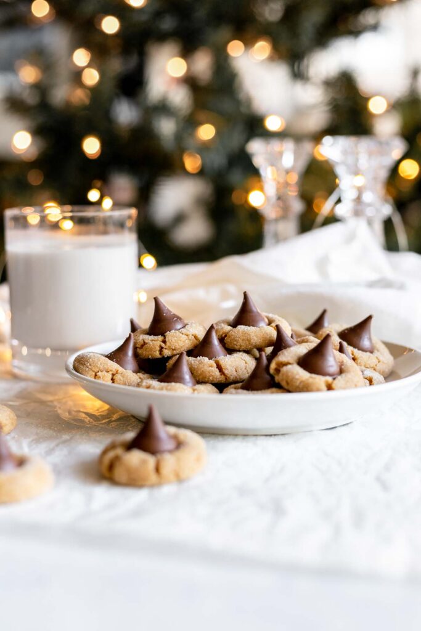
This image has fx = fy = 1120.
Find the bigger object: the stack of cookie located at [242, 355] or the glass rim located at [71, 210]. stack of cookie
Is the peanut butter blossom cookie located at [153, 455] nearer the camera than the glass of milk, or is it the reverse? peanut butter blossom cookie
Would the glass of milk go between two walls 5 inches apart? Return a boolean. true
Which is farther away in this picture, the stack of cookie located at [242, 355] or the crystal candle holder located at [280, 183]? crystal candle holder
the glass candlestick located at [363, 180] how wide
[inches] 3.0
I'm about to grab the peanut butter blossom cookie located at [153, 455]. How wide is it? [inches] 1.8
